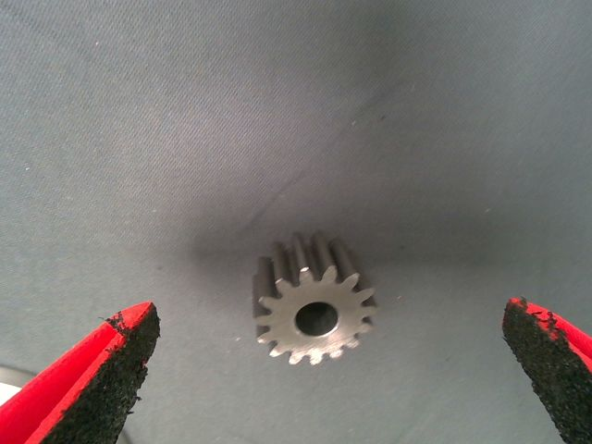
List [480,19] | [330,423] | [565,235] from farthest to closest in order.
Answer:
[330,423] → [565,235] → [480,19]

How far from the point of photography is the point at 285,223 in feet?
0.44

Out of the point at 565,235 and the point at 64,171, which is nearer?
the point at 64,171

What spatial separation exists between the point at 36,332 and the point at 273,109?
0.400 ft

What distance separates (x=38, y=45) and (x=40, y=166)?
0.04 meters

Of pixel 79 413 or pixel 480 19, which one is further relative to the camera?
pixel 480 19

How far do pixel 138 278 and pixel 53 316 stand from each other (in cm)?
3.4

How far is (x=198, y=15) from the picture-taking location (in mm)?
103

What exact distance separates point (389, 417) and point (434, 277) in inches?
3.38

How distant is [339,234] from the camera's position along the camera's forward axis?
0.14 meters

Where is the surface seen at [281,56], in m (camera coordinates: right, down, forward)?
(-0.006, -0.050, 0.111)

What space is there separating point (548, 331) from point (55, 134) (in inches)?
5.77

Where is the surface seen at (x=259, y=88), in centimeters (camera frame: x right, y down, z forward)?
(-1.4, -4.1, 11.4)

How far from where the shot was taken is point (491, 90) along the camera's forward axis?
125 millimetres

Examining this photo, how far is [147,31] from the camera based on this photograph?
0.10 metres

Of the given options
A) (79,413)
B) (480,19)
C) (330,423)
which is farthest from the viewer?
(330,423)

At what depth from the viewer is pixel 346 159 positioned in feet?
0.42

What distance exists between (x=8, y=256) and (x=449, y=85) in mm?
162

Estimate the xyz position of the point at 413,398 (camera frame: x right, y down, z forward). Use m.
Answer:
(0.058, 0.094, 0.183)

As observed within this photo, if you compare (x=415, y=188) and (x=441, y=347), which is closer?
(x=415, y=188)

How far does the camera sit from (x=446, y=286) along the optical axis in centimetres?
15.7

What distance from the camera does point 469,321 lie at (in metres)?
0.17

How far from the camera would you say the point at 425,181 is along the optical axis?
0.442ft
